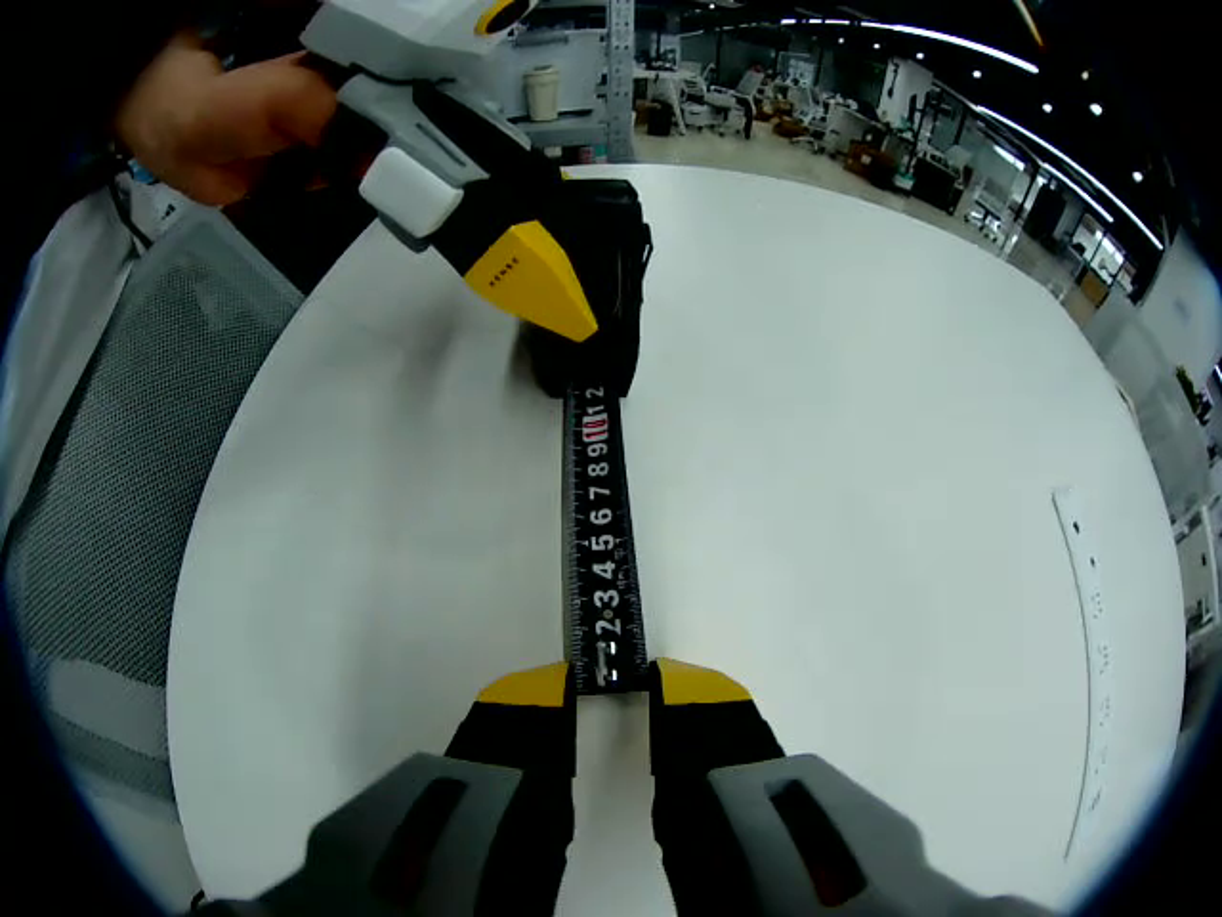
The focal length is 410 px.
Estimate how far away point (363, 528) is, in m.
0.151
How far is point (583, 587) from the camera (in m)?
0.124
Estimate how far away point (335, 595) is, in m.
0.135
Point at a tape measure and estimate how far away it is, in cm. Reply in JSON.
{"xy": [604, 639], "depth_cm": 11.5}
